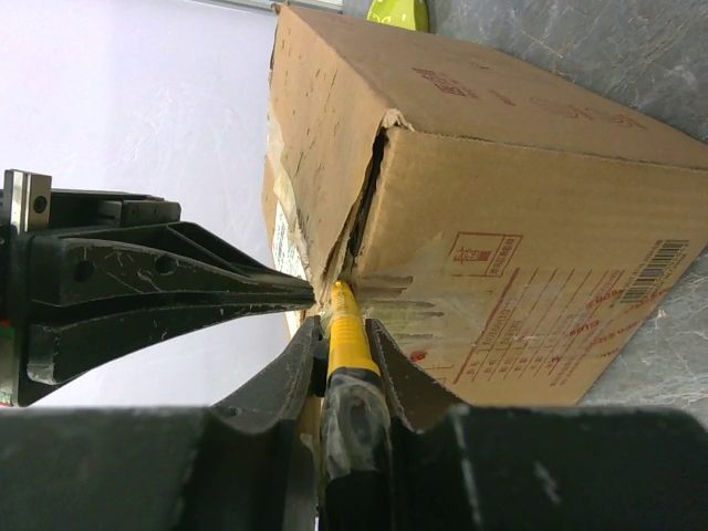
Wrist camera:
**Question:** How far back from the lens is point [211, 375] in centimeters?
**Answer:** 73.4 cm

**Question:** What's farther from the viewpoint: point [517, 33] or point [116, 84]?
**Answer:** Point [116, 84]

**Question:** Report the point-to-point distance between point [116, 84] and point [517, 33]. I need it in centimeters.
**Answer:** 67.1 cm

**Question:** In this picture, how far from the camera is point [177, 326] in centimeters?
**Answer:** 18.3 cm

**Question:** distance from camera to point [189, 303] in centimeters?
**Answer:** 18.7 cm

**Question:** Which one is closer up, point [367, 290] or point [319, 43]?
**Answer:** Point [367, 290]

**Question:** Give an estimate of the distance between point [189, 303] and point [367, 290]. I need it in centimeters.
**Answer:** 7.9 cm

